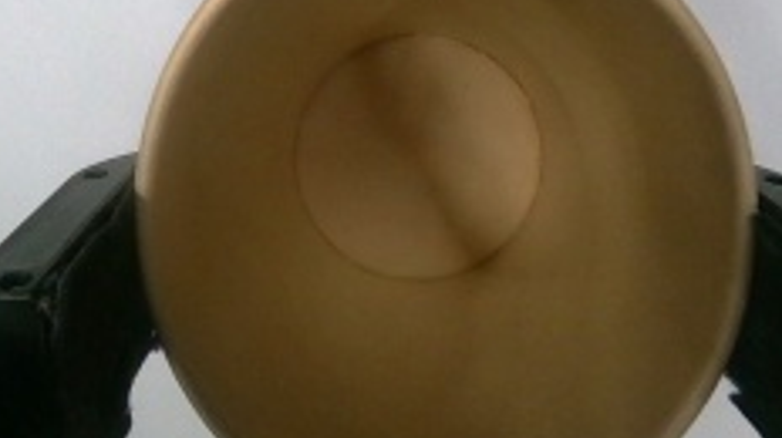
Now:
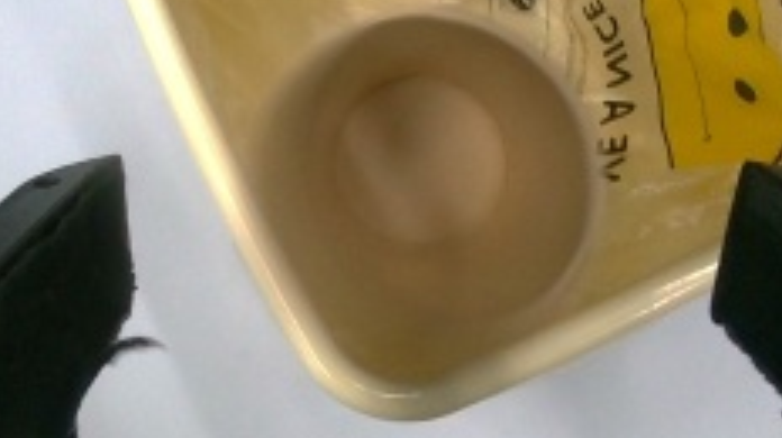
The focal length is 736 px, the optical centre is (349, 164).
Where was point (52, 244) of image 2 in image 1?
on the gripper
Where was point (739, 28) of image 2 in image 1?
out of view
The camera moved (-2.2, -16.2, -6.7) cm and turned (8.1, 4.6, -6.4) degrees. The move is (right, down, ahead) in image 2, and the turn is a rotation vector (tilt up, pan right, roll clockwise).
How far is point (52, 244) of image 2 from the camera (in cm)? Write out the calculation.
Same point in image 1: it moves with the camera, so can't triangulate
Estimated depth ≈ 7.4 cm
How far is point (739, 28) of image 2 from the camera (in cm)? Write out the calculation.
Same point in image 1: out of view, so can't triangulate
Estimated depth ≈ 20.6 cm
